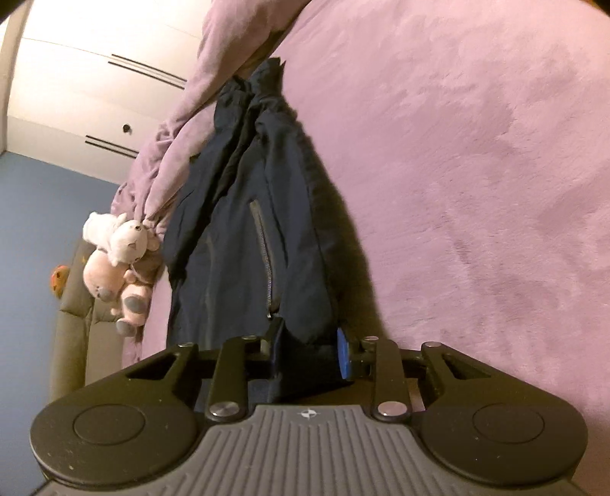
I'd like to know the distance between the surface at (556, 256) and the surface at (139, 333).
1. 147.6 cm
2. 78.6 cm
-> 1
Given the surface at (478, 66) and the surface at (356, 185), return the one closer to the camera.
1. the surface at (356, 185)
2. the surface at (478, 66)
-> 2
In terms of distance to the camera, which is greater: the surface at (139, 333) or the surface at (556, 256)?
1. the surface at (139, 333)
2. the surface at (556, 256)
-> 1
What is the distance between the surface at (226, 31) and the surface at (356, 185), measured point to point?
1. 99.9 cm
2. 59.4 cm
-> 2
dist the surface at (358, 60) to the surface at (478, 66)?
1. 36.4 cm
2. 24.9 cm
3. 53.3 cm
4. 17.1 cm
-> 4
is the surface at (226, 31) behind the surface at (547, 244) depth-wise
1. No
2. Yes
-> 2
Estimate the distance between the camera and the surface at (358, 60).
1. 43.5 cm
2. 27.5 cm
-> 2
